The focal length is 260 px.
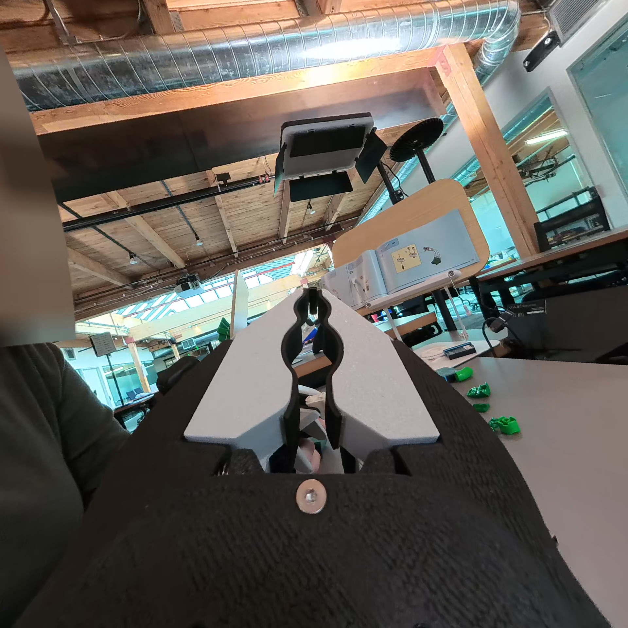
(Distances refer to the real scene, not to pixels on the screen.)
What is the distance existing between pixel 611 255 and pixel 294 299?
187.5 cm

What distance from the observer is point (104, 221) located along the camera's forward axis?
325.4 centimetres

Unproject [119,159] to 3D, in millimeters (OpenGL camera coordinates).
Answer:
(-1469, 1168, -1991)

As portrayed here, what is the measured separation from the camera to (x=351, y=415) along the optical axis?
69 mm

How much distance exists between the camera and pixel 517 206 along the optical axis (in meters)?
2.39

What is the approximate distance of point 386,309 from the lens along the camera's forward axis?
0.66 m

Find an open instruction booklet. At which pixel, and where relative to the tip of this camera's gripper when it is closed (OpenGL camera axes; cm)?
(408,268), offset (21.4, 8.9, -44.6)

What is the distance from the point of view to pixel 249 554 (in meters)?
0.04

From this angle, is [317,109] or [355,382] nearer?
[355,382]

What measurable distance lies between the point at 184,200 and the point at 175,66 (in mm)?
2008

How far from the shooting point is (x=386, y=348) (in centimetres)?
9.2

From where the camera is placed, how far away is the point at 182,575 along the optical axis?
4.1cm

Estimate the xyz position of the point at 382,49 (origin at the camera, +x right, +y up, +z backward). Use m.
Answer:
(0.510, 1.982, -1.972)

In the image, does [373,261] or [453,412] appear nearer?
[453,412]

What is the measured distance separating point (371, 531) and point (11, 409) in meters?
0.39

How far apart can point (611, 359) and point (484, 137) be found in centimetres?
295.7

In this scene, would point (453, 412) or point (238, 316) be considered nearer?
point (453, 412)

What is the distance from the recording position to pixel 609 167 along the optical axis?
2.68 meters
